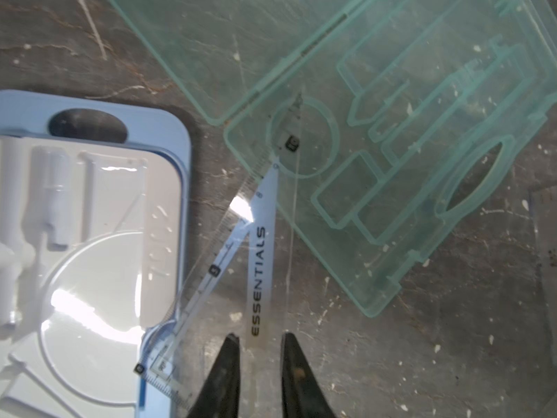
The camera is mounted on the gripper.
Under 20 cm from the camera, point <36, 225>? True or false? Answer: True
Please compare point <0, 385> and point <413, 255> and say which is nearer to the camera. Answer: Point <0, 385>, it seems.
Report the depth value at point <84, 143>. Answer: The depth is 11.1 cm.
